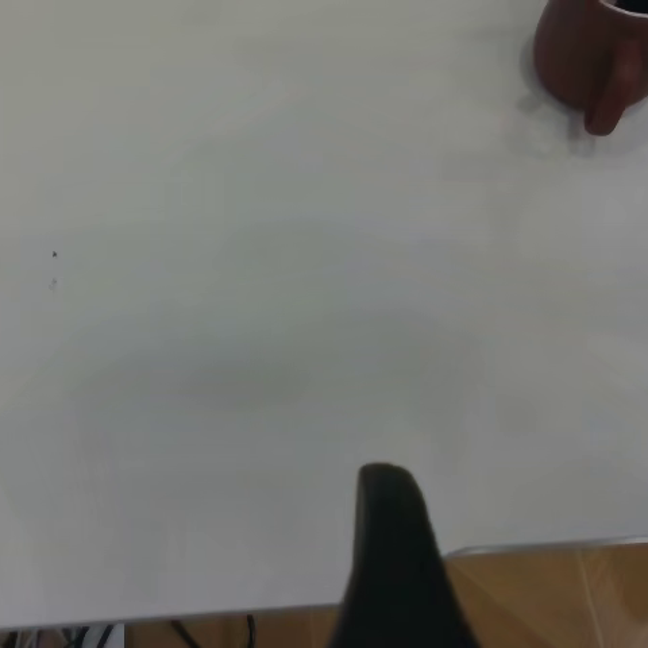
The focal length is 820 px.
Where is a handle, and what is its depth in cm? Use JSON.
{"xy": [604, 115], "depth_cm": 55.6}
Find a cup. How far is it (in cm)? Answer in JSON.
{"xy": [601, 54], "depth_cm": 54.2}
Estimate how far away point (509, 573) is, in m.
1.40
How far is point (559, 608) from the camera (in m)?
1.37
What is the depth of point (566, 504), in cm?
47.7
